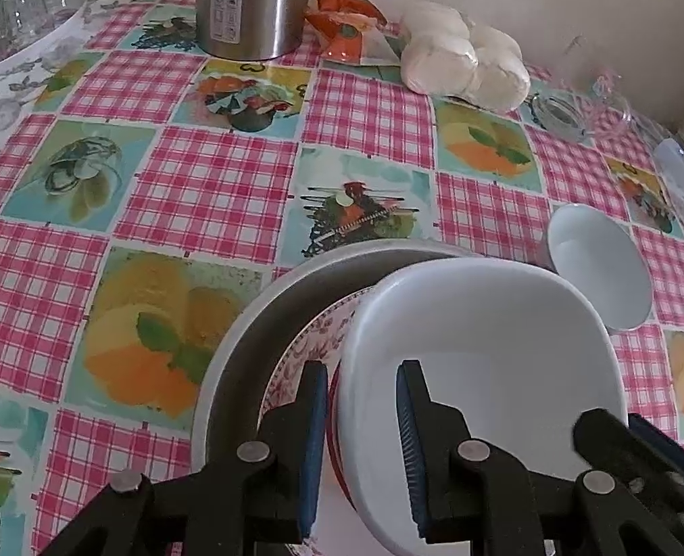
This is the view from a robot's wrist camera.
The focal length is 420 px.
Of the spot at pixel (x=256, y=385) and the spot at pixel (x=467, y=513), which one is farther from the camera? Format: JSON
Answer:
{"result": "spot at pixel (x=256, y=385)"}
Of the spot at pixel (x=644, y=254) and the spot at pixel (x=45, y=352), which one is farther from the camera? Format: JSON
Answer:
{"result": "spot at pixel (x=644, y=254)"}
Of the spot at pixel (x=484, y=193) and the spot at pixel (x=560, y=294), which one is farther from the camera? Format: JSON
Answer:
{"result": "spot at pixel (x=484, y=193)"}
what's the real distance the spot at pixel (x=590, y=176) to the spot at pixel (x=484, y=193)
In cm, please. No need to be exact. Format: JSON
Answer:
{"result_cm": 17}
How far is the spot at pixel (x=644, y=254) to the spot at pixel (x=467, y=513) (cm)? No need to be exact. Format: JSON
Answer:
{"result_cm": 44}
